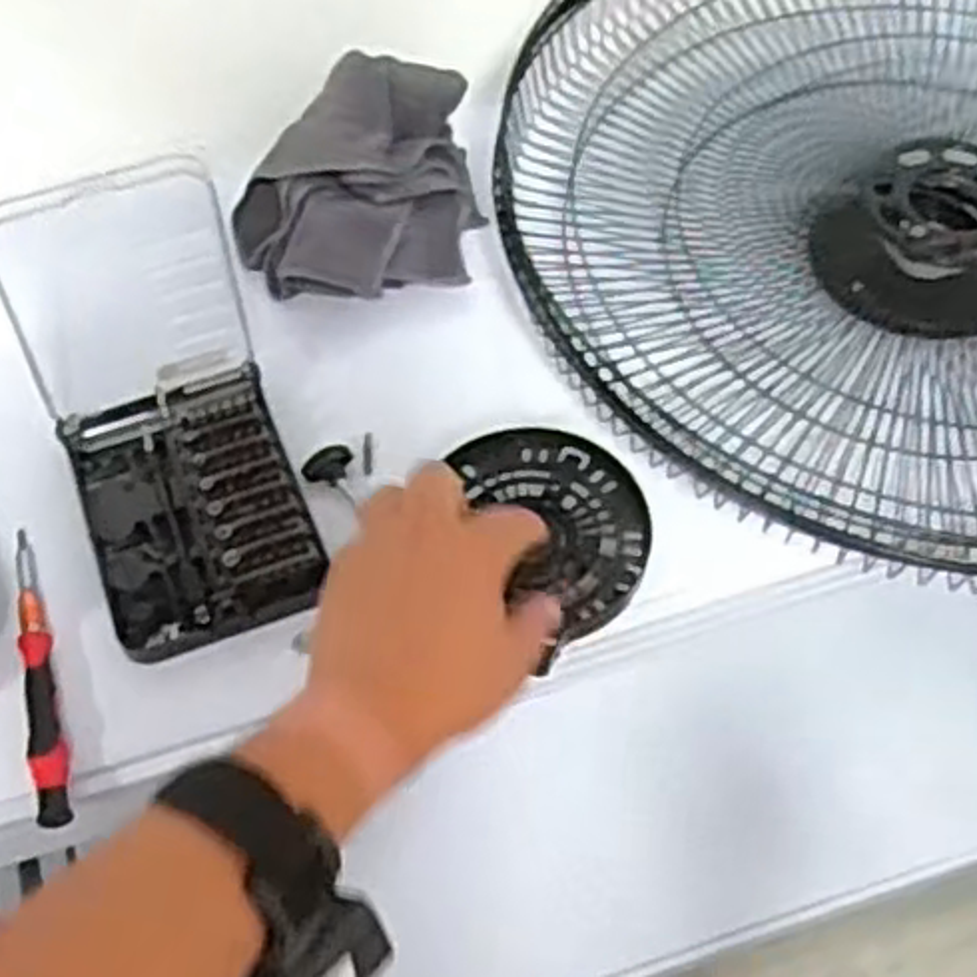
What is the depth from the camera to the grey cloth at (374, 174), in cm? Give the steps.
Edge pixels: (231, 218), (485, 218)
Real size across the view ≈ 15.1 cm
Size in the image = 485 − 231 = 254 px
Focal length ≈ 1240 px
Depth = focal length × real size / size in the image = 1240 × 15.1 / 254 = 73.7 cm
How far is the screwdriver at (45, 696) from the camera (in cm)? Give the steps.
Edge pixels: (26, 532), (51, 828)
Real size across the view ≈ 14.3 cm
Size in the image = √((51 − 26)² + (828 − 532)²) = 297 px
Depth = focal length × real size / size in the image = 1240 × 14.3 / 297 = 59.7 cm
